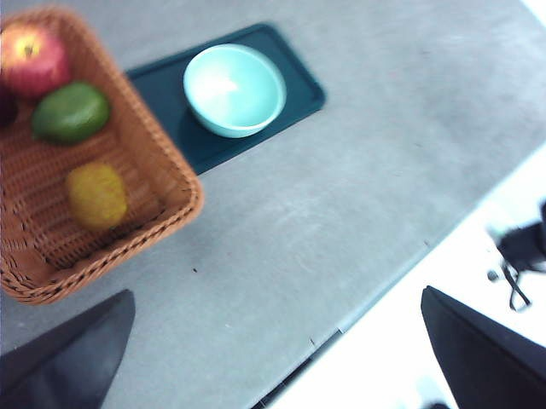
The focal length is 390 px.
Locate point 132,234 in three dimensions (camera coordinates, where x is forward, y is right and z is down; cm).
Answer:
(40.1, -15.2, 3.1)

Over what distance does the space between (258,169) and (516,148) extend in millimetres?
463

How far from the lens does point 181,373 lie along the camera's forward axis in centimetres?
39.6

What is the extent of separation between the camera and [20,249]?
14.72 inches

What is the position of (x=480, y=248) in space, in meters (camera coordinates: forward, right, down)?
(0.561, 0.289, 0.062)

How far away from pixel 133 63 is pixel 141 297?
0.306 meters

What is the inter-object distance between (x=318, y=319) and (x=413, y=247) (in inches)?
6.86

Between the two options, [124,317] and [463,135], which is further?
[463,135]

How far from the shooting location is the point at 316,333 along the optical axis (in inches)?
17.74

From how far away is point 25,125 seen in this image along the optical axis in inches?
16.99

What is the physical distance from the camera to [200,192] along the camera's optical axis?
0.407 meters

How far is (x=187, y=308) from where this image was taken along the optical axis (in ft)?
1.380

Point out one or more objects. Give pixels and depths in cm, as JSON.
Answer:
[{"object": "glossy red apple", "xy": [33, 59], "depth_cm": 39.0}]

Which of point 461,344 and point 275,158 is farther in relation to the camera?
point 275,158

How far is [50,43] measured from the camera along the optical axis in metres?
0.402

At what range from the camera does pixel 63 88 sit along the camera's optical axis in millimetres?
408

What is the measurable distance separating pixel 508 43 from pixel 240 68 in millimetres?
586

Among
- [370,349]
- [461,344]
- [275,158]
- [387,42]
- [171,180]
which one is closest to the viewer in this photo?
[461,344]
